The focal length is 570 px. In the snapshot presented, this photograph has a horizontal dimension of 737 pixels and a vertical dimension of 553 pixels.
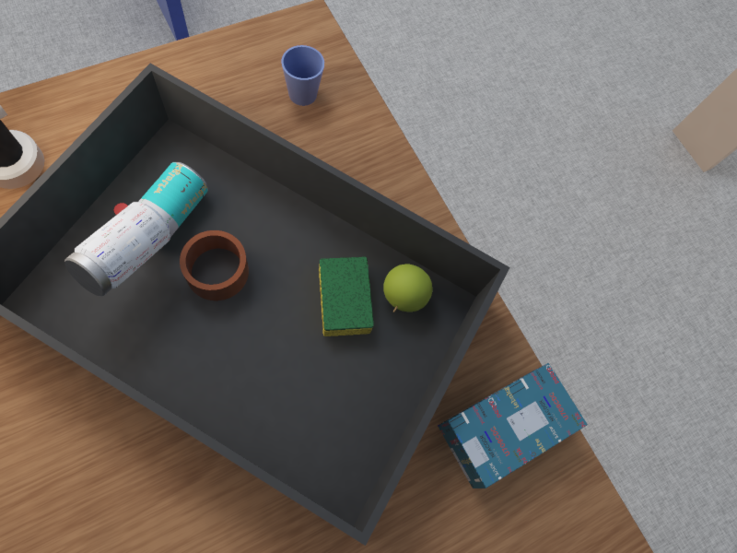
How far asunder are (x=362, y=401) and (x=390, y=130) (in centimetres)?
46.6

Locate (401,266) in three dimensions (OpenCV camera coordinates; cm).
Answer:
(4.8, -1.4, 83.1)

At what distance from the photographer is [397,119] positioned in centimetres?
188.4

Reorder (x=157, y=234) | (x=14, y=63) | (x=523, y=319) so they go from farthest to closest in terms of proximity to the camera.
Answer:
(x=14, y=63), (x=523, y=319), (x=157, y=234)

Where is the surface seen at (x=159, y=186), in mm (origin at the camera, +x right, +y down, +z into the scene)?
(-303, -130, 827)

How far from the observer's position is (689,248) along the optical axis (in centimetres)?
183.6

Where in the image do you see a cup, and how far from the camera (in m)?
(302, 67), 0.967 m

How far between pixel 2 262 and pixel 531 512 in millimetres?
795

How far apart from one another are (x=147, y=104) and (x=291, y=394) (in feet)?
1.603

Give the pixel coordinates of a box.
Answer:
(511, 427)

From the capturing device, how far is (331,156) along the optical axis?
3.134 ft

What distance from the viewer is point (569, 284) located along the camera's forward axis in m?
1.742

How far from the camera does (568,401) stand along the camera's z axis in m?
0.787

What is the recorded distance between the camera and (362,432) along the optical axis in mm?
800

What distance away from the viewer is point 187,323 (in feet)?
2.710

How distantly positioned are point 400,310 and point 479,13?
5.397 feet

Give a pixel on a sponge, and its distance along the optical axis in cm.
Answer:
(345,296), 82.7 cm

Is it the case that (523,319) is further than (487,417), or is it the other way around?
(523,319)

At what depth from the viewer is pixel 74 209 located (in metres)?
0.841

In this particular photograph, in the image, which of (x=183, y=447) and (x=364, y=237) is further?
(x=364, y=237)
